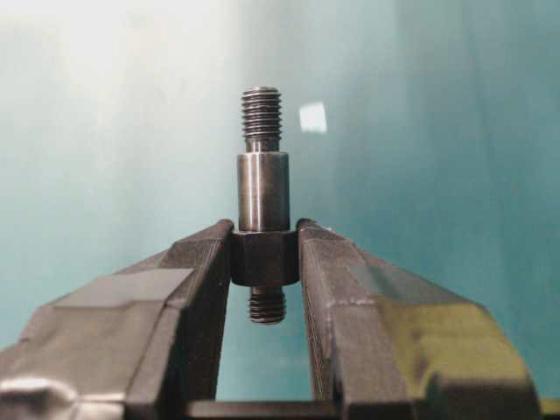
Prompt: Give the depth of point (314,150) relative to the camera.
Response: 9.0 in

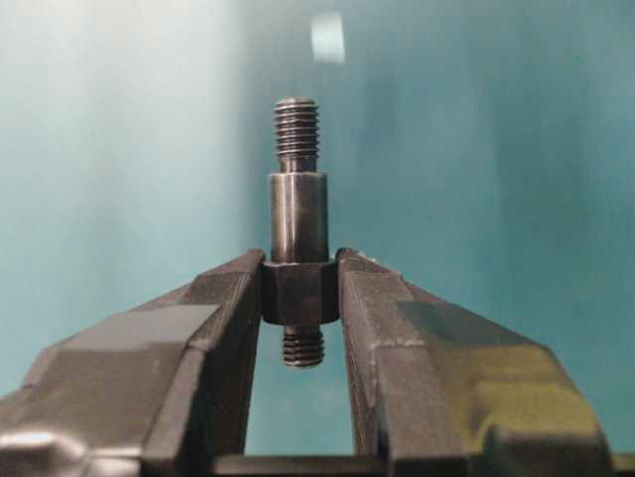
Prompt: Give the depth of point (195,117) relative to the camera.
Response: 9.8 in

